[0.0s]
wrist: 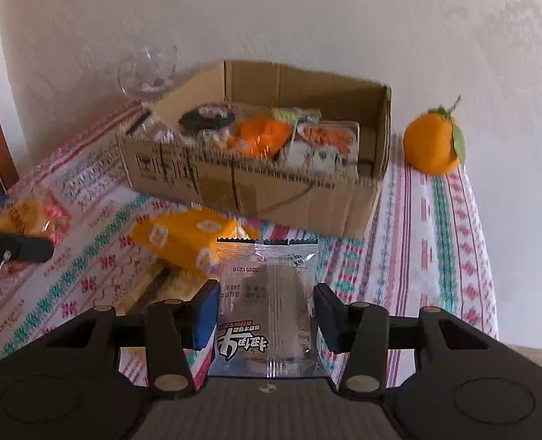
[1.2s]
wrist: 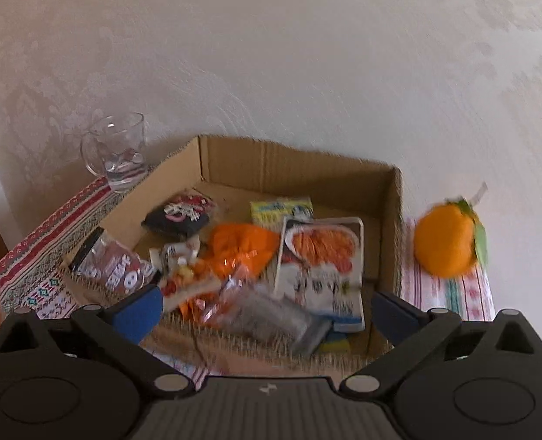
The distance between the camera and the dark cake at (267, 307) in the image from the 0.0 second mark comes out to 13 cm.
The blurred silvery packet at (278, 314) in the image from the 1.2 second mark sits 23 cm from the camera.
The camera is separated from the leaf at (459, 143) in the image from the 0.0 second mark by 34 cm.
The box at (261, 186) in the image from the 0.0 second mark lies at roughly 26 cm from the camera.
